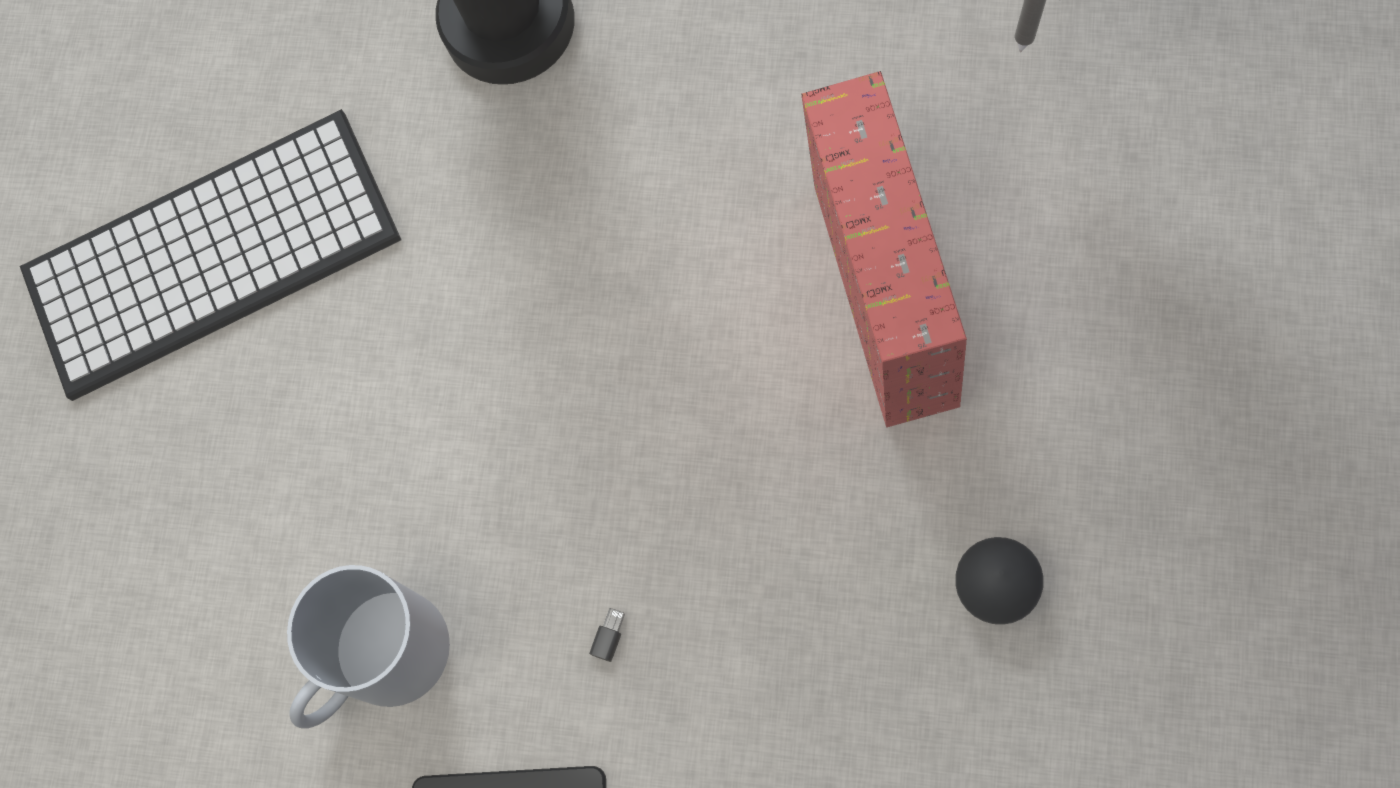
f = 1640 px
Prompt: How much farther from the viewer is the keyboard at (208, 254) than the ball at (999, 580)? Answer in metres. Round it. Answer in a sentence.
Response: The extra depth of the keyboard at (208, 254) over the ball at (999, 580) is 0.2 m.

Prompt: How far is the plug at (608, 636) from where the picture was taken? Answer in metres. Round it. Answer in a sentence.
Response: Looking through the camera, the plug at (608, 636) is about 1.2 m away.

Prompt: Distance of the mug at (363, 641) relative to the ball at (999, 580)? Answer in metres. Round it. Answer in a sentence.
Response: Between the ball at (999, 580) and the mug at (363, 641), the distance is 0.5 m.

